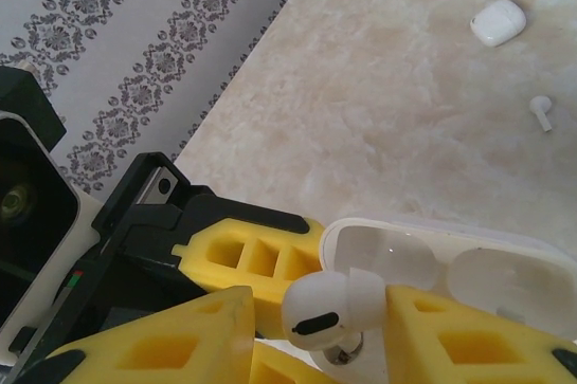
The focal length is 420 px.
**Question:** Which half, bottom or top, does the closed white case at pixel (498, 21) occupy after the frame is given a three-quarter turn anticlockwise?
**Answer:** bottom

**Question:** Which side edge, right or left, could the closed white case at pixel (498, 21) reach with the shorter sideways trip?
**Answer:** right

